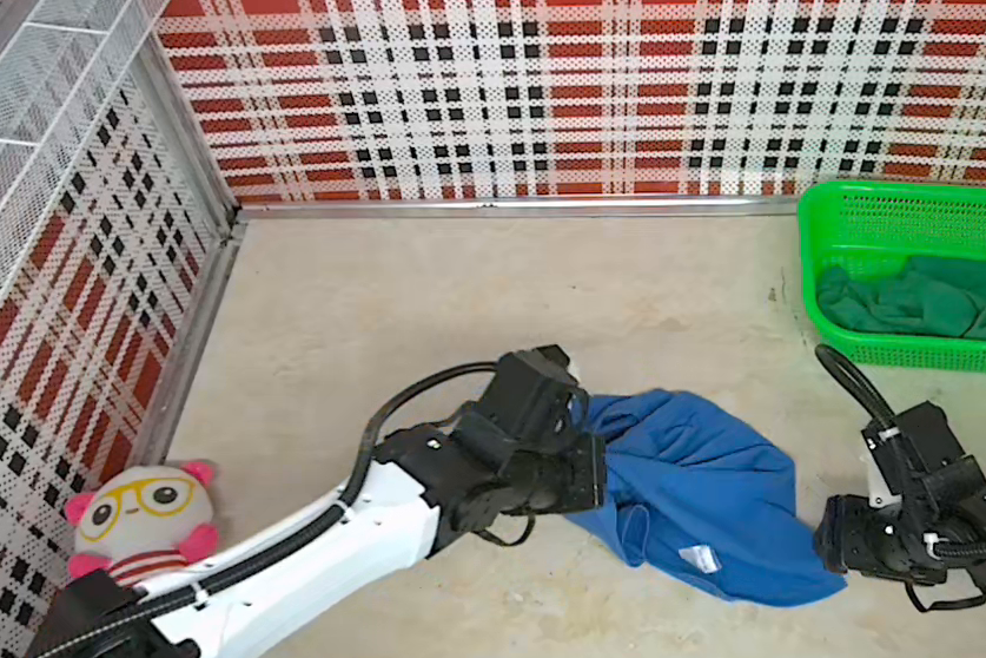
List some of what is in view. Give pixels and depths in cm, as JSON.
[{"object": "green plastic basket", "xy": [963, 281], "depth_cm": 114.7}]
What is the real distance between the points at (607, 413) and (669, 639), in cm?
25.2
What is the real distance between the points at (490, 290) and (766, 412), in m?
0.393
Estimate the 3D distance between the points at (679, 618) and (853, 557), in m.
0.205
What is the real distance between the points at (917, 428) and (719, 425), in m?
0.349
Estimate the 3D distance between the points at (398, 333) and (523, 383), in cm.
50.5
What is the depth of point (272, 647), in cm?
49.0
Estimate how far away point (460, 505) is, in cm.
58.6
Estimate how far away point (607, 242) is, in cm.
120.9
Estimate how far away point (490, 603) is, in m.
0.883
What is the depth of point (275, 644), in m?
0.491
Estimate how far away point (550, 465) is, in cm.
71.2
